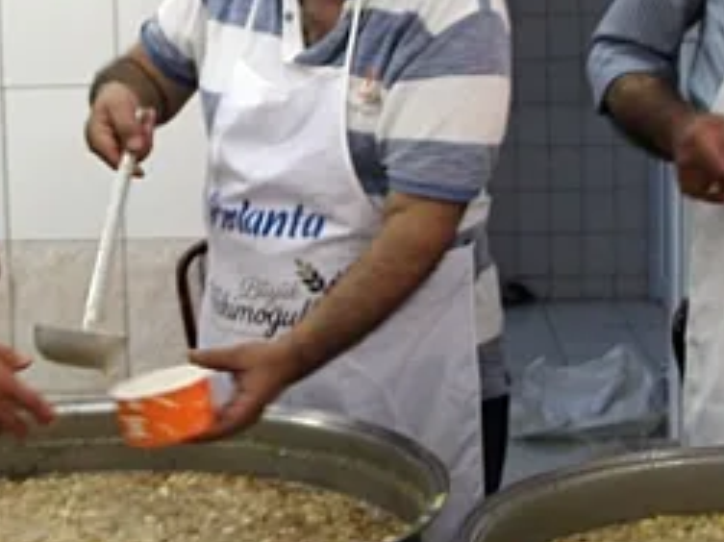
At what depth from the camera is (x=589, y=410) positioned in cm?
522

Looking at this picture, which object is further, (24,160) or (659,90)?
(24,160)

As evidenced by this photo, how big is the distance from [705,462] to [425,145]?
21.8 inches

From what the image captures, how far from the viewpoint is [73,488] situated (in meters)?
2.27

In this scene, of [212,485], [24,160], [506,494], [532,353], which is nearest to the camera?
[506,494]

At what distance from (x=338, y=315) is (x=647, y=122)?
1.81 feet

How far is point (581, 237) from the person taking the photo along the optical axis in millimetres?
7386

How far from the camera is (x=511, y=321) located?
695cm

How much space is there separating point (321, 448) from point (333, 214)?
13.4 inches

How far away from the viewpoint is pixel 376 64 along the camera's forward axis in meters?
2.31

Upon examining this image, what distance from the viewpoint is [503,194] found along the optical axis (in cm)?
738

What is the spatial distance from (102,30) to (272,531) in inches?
69.2

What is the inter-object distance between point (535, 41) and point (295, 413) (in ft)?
17.1

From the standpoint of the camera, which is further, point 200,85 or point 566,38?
point 566,38

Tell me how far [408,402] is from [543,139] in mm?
5000

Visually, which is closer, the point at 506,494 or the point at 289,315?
the point at 506,494

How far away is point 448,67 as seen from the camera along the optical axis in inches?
88.9

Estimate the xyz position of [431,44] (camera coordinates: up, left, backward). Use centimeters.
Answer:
(32, -10, -228)

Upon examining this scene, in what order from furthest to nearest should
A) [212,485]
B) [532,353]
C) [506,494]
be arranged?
[532,353] → [212,485] → [506,494]

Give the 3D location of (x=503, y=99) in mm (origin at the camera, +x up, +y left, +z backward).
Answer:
(243, -198, -2290)

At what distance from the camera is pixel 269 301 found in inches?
92.8

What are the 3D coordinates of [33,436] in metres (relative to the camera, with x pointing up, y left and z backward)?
(-0.24, 0.48, -2.32)

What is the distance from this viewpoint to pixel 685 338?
8.25ft
